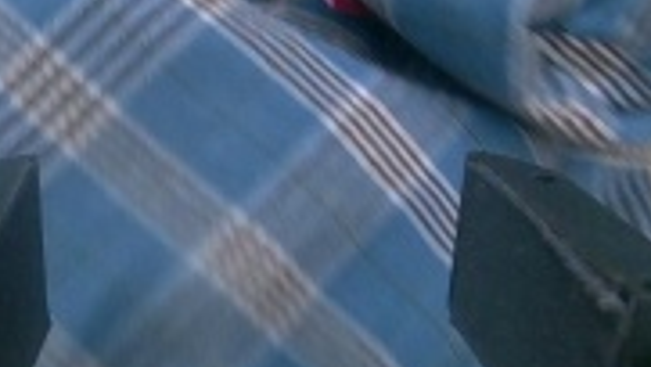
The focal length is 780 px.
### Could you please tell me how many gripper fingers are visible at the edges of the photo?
Two gripper fingers

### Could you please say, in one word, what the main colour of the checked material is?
Blue

### How far into the scene is the spot at (188, 91), counting from the camera?
5.8 in

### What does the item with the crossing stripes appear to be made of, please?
It appears to be made of woven fabric.

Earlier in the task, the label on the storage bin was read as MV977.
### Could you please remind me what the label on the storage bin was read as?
The storage bin's label was read as MV977.

### Which is closest to the camera between the point at (278, 127) and the point at (634, 19)?
The point at (278, 127)

